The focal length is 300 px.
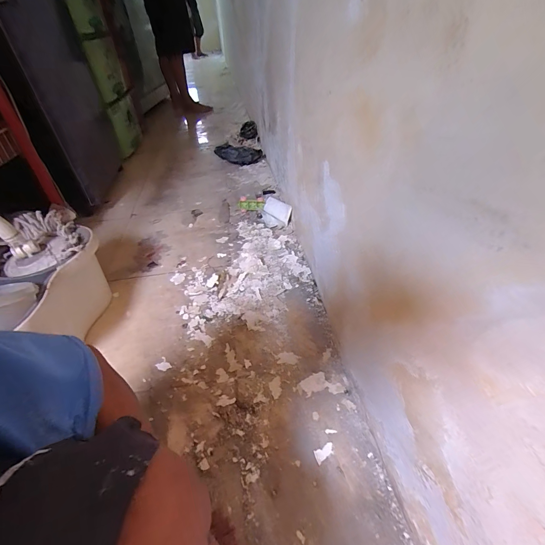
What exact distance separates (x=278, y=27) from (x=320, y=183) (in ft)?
2.14

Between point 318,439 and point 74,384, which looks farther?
point 318,439

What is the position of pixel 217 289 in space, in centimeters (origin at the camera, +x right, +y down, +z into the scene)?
(-15.8, 5.0, 86.7)

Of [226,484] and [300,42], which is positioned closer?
[226,484]

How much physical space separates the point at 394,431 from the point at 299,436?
0.17 m

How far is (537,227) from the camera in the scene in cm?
21.0

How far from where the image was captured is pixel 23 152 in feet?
3.35

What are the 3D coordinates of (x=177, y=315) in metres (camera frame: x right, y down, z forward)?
(-0.256, 0.116, 0.814)

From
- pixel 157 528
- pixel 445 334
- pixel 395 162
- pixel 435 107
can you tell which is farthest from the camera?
pixel 395 162

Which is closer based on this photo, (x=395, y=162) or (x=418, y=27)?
(x=418, y=27)

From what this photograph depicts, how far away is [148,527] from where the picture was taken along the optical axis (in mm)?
145

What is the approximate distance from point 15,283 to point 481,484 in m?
0.84

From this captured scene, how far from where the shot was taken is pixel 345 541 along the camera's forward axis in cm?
45.5

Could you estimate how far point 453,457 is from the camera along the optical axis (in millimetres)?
342

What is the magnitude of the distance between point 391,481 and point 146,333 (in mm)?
622

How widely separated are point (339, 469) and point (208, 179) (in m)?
1.34

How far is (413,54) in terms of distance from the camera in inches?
12.43

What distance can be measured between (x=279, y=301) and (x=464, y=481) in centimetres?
55.3

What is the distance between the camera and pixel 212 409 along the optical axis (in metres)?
0.62

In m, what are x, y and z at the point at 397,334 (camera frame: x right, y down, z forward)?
(0.179, 0.088, 0.432)

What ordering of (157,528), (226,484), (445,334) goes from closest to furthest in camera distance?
(157,528), (445,334), (226,484)

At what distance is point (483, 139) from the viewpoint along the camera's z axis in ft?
0.81

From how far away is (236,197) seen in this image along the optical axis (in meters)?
1.32
